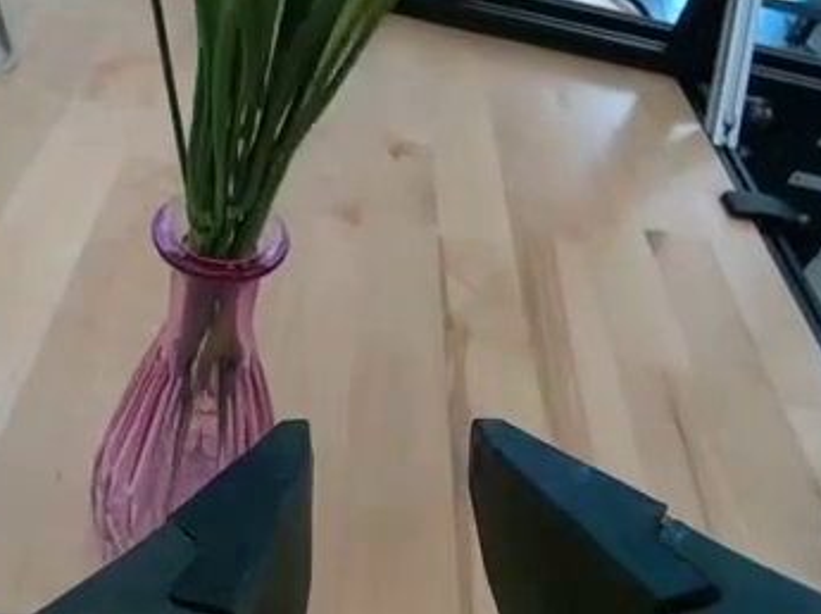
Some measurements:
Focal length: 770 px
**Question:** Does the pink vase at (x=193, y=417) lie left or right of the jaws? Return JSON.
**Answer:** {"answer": "left"}

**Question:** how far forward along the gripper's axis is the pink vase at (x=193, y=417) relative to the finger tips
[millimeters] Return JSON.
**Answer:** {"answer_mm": 112}

